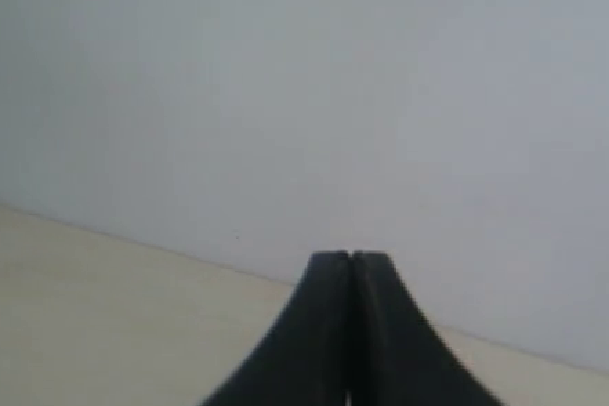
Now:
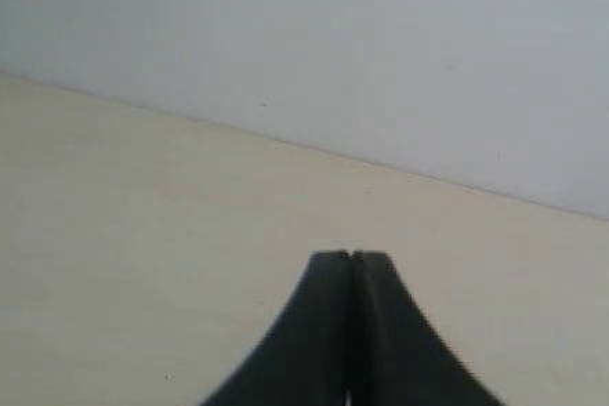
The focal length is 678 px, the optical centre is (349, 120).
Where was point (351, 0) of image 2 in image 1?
[330, 137]
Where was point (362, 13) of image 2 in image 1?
[341, 149]
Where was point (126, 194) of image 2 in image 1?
[95, 327]
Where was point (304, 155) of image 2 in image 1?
[278, 287]
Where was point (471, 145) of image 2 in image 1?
[445, 282]
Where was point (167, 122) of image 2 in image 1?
[143, 250]
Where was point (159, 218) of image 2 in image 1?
[127, 355]
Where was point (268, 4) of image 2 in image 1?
[251, 138]
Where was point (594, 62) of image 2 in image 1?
[563, 204]
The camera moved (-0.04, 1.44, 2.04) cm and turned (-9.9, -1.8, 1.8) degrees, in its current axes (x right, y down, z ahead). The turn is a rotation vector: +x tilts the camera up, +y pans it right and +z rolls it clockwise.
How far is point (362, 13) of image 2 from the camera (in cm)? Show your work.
Same point in image 1: (341, 149)
Lens distortion: small
With the camera's turn undone = (341, 149) rotated by (9.9, 1.8, -1.8) degrees = (361, 31)
Disparity in y = 31 - 13 = 18 px
Pixels from centre = 31 - 120 = -89 px
Depth = (focal length × move down - pixels from centre × move ahead) / disparity = (678 × 1.44 - (-89) × 2.04) / 18 = (976.32 - (-181.56)) / 18 = 1157.88 / 18 = 64.3 cm
